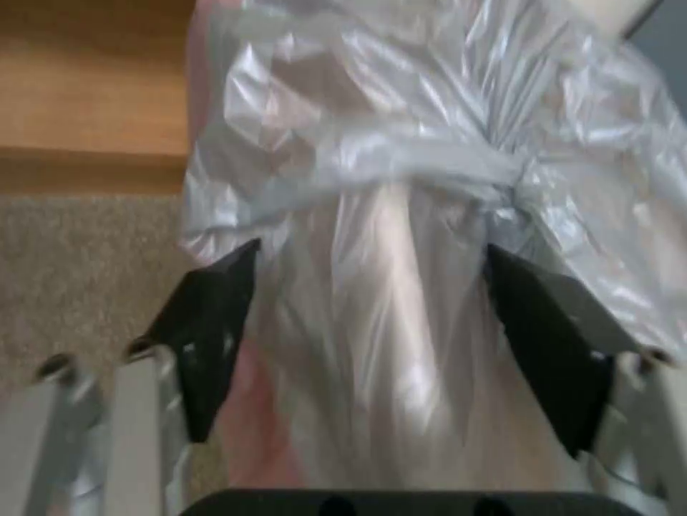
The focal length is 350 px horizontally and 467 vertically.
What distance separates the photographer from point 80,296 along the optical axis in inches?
12.65

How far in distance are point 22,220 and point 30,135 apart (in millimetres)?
73

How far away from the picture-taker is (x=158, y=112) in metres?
0.340

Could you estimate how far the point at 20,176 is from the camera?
310 mm

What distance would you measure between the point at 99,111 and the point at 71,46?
0.064 m

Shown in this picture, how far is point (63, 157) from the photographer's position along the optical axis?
0.301m

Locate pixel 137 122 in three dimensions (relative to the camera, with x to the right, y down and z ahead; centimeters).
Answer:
(-19.6, -9.5, 32.8)

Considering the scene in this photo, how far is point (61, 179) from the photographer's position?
12.74 inches

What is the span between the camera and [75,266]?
0.328 metres

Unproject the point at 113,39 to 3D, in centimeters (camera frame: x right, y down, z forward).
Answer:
(-23.4, -16.6, 35.2)

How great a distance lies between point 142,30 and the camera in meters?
0.368

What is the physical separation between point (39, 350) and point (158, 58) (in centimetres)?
23.6

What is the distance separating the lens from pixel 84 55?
0.335 m

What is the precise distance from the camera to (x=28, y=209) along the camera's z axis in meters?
0.330

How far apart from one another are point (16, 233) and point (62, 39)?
14.5 cm

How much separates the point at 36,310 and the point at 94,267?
51mm

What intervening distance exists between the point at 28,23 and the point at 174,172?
165 millimetres

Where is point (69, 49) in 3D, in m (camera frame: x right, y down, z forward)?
(-0.263, -0.149, 0.331)
